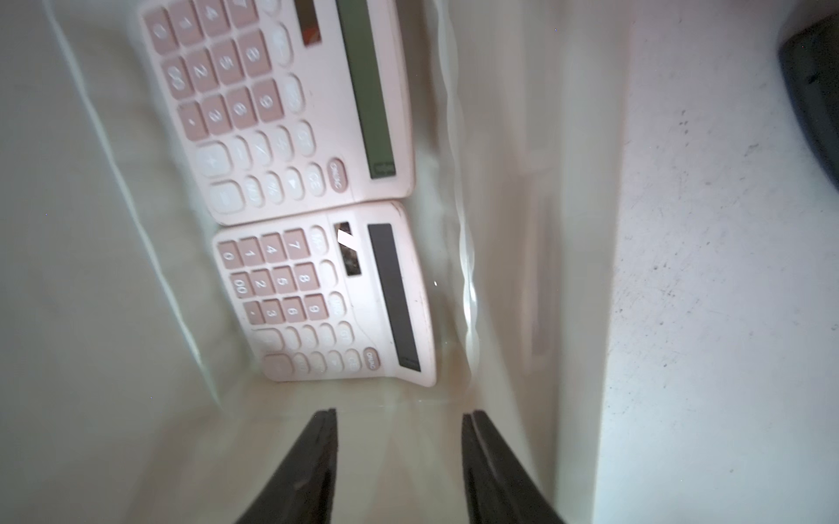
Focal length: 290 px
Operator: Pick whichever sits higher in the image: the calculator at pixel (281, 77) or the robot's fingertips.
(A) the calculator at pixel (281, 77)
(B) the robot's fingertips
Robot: (A) the calculator at pixel (281, 77)
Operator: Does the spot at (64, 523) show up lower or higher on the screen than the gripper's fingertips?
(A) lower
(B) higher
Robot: (A) lower
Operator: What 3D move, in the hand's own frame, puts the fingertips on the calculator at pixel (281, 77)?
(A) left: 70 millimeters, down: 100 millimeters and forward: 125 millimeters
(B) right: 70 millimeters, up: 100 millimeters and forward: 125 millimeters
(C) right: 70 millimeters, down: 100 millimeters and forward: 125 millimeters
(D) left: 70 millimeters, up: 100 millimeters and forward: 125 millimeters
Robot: (D) left: 70 millimeters, up: 100 millimeters and forward: 125 millimeters
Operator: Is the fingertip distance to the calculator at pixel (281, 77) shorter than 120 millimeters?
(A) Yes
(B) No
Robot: (B) No
